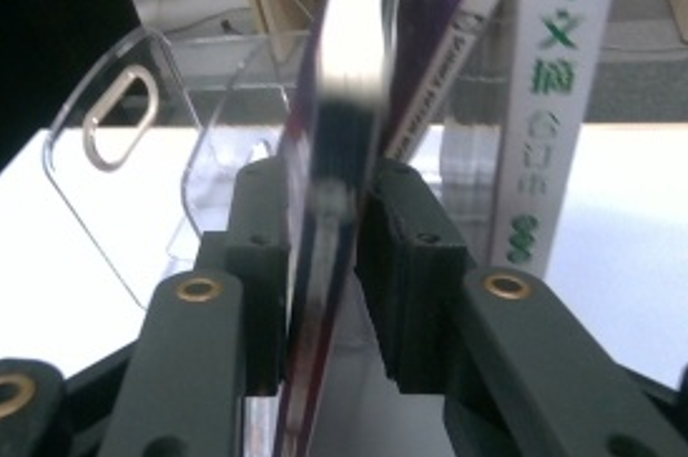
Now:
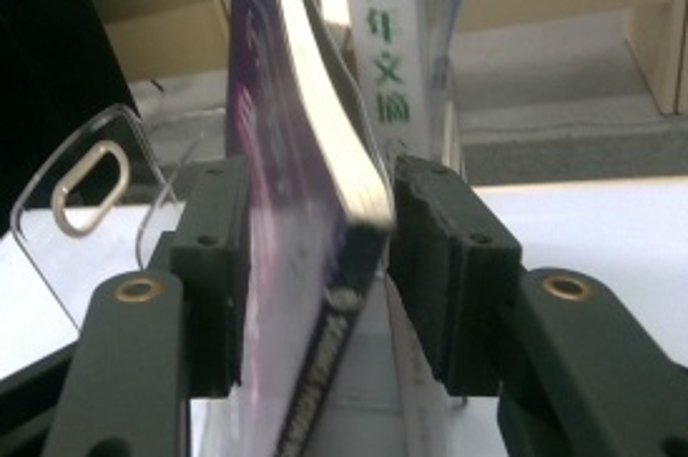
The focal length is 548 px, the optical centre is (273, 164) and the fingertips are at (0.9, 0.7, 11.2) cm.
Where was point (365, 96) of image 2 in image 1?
[519, 62]
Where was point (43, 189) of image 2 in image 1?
[73, 120]
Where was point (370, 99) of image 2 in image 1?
[524, 65]
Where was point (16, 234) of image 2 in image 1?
[47, 169]
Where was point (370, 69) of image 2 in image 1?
[536, 29]
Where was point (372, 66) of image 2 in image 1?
[540, 26]
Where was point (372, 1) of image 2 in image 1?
out of view
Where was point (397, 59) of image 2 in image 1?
[577, 18]
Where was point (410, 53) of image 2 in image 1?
[596, 13]
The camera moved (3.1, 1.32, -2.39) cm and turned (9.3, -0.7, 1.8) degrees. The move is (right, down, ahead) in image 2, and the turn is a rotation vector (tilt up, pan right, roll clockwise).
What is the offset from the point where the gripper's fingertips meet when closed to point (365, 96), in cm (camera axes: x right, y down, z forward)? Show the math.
In image 1: (519, 62)
Lens distortion: small
With the camera's turn undone = (519, 62) rotated by (-9.3, 0.7, -1.8) degrees = (521, 144)
Disparity in x = 521 − 365 = 156 px
Pixels from centre = 521 − 273 = 248 px
Depth = (focal length × move right − pixels from centre × move ahead) ÷ disparity = (548 × 3.1 − 248 × (-2.39)) ÷ 156 = (1698.8 − (-592.72)) ÷ 156 = 2291.52 ÷ 156 = 14.7 cm
Right of the camera = (x − centre x) × depth ÷ focal length = (365 − 273) × 14.7 ÷ 548 = 2.5 cm
Down from the camera = (y − centre y) × depth ÷ focal length = (96 − 164) × 14.7 ÷ 548 = -1.8 cm
From the fingertips = (right, down, depth) − fingertips = (2.5, -1.8, 14.7) − (0.9, 0.7, 11.2) = (1.6, -2.5, 3.5) cm
Between the fingers? no
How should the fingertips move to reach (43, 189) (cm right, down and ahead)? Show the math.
In image 1: (73, 120)
Lens distortion: small
With the camera's turn undone = (73, 120) rotated by (-9.3, 0.7, -1.8) degrees = (80, 215)
Disparity in x = 80 − 43 = 37 px
Pixels from centre = 80 − 273 = -193 px
Depth = (focal length × move right − pixels from centre × move ahead) ÷ disparity = (548 × 3.1 − (-193) × (-2.39)) ÷ 37 = (1698.8 − 461.27) ÷ 37 = 1237.53 ÷ 37 = 33.4 cm
Right of the camera = (x − centre x) × depth ÷ focal length = (43 − 273) × 33.4 ÷ 548 = -14.0 cm
Down from the camera = (y − centre y) × depth ÷ focal length = (189 − 164) × 33.4 ÷ 548 = 1.5 cm
From the fingertips = (right, down, depth) − fingertips = (-14.0, 1.5, 33.4) − (0.9, 0.7, 11.2) = (-14.9, 0.8, 22.2) cm
Between the fingers? no
